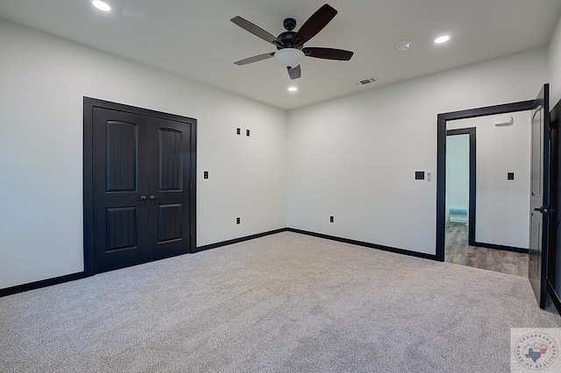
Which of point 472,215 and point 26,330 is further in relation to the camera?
point 472,215

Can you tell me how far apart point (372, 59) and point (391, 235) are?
2.68 meters

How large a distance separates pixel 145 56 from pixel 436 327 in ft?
14.0

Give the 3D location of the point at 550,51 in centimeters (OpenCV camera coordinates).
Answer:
(297, -149, 288)

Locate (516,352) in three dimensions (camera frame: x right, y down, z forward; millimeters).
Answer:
(1605, 1129, 1778)

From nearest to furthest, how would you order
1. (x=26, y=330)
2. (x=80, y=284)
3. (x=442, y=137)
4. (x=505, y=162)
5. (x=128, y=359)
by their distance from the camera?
1. (x=128, y=359)
2. (x=26, y=330)
3. (x=80, y=284)
4. (x=442, y=137)
5. (x=505, y=162)

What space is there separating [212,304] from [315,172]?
350 cm

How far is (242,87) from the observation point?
174 inches

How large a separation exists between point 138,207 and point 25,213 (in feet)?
3.64

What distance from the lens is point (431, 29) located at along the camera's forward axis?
8.79 ft

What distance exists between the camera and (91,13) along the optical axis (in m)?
2.48

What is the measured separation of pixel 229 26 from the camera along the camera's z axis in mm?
2672

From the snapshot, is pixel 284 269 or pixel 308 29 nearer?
pixel 308 29

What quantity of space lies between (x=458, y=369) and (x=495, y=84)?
3.40m

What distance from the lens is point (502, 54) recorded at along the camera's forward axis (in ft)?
10.6

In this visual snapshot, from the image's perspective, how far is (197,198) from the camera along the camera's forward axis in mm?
4230

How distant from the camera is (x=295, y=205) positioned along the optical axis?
5.78 metres

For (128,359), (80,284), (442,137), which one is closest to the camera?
(128,359)

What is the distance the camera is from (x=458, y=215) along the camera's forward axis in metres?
6.86

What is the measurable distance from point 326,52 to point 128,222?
3.18 meters

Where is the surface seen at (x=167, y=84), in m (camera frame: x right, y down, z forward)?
(-1.66, -1.51, 3.86)

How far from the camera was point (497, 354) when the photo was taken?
177 centimetres

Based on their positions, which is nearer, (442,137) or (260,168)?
(442,137)
